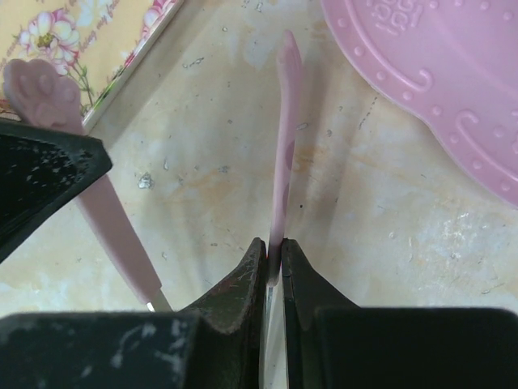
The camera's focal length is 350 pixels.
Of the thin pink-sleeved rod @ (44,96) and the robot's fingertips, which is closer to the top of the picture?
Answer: the thin pink-sleeved rod @ (44,96)
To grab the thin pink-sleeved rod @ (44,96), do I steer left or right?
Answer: left
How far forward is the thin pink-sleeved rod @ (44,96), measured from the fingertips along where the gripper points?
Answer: 2.3 cm
